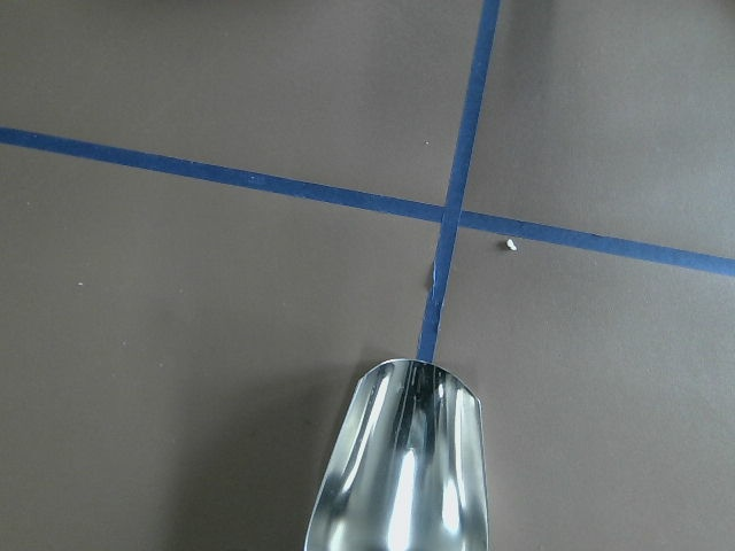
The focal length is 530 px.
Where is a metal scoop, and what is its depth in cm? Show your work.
Pixel: (404, 479)
Opposite edges: (332, 455), (482, 455)
Apparent size = 482 - 332 = 150 px
Actual size ≈ 8.6 cm
Depth = focal length × actual size / apparent size = 530 × 8.6 / 150 = 30.4 cm
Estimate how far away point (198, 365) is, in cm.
32.1
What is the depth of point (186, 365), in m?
0.322
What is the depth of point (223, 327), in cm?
32.2
